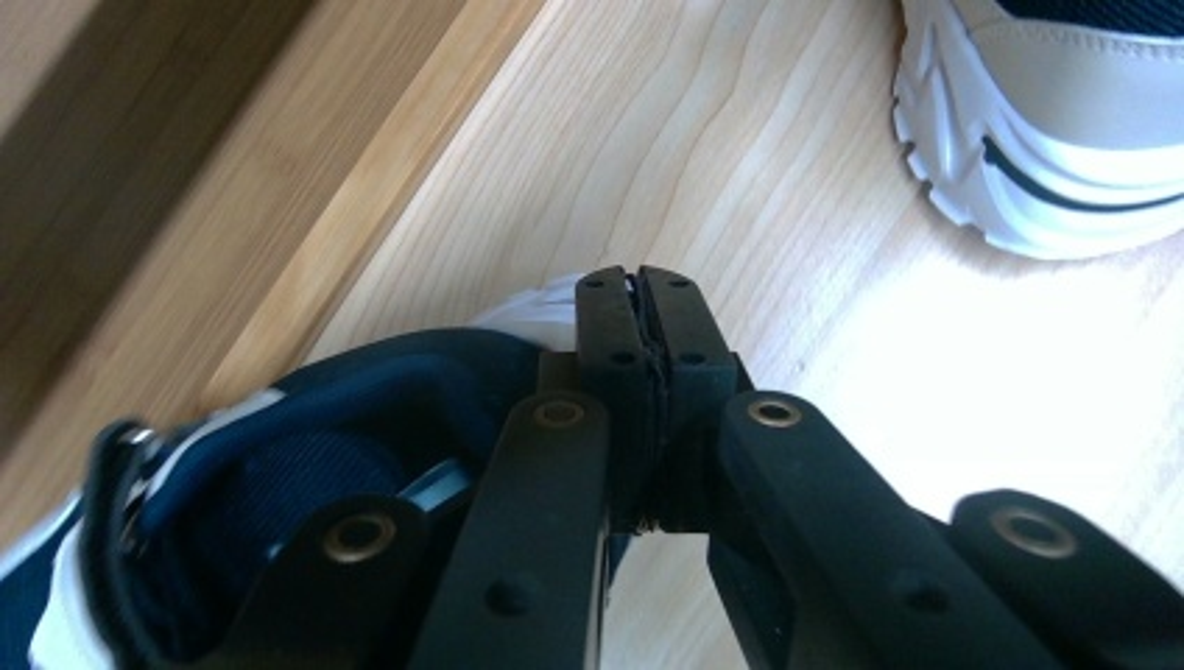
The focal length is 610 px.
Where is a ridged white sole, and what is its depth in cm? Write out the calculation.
Pixel: (950, 115)
Endpoints: (898, 74), (1137, 244)
Size in pixels = sqrt((1137 - 898)^2 + (244 - 74)^2) = 293 px
Real size ≈ 8.4 cm
Depth = focal length * real size / size in pixels = 610 * 8.4 / 293 = 17.5 cm
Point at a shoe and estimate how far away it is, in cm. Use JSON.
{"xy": [1037, 118], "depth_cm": 15.4}
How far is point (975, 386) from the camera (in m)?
0.187
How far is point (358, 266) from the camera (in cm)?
21.8
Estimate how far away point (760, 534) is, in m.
0.066
